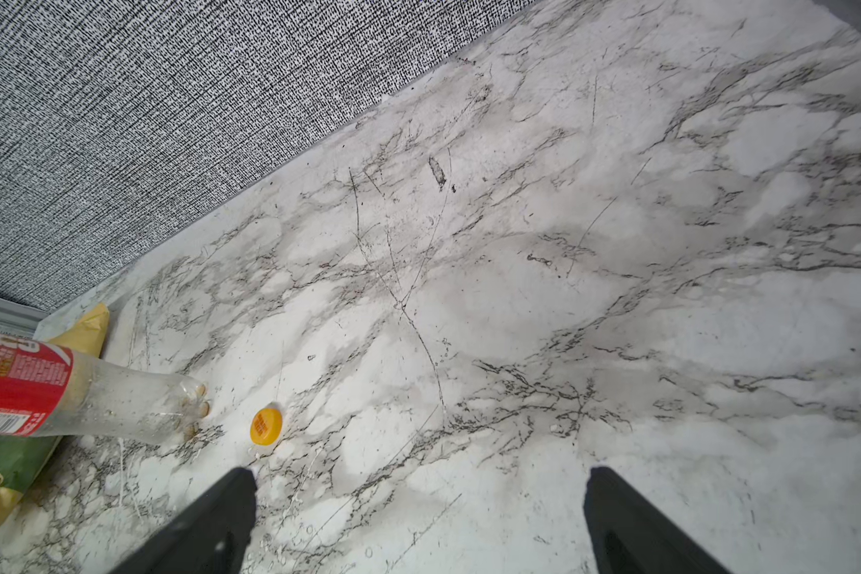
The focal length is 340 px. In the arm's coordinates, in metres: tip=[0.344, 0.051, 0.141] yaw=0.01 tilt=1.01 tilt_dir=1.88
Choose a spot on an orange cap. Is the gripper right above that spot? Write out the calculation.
Orange cap: pixel (266, 423)
Where the gripper would land: (523, 491)
Offset right in the picture ≈ -0.212 m
Offset up in the picture ≈ 0.046 m
Picture right, in the arm's axes = (cos(yaw), sin(yaw)) = (cos(0.01), sin(0.01)) = (1.000, 0.010)
Picture up, in the arm's axes = (-sin(yaw), cos(yaw)) = (-0.010, 1.000)
Move = offset right × picture right + offset up × picture up = -0.212 × (1.000, 0.010) + 0.046 × (-0.010, 1.000) = (-0.212, 0.044) m
Goal = tip + move = (0.344, 0.051) + (-0.212, 0.044) = (0.132, 0.095) m
Distance to move = √((-0.212)² + 0.044²) = 0.217 m
Lined up (within 0.02 m)? 0.217 ≥ 0.02, so no
